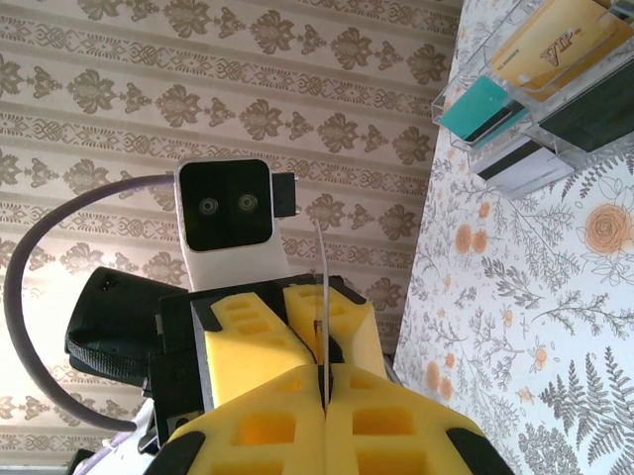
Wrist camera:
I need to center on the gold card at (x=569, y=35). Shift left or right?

The answer is right.

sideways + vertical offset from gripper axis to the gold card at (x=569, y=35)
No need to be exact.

It's 7 in to the right and 3 in up in the gripper's frame.

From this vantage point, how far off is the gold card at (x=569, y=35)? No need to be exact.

The depth is 11 in.

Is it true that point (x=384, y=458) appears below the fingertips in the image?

Yes.

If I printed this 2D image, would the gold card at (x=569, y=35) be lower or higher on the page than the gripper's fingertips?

In the 2D image, the gold card at (x=569, y=35) appears higher than the gripper's fingertips.

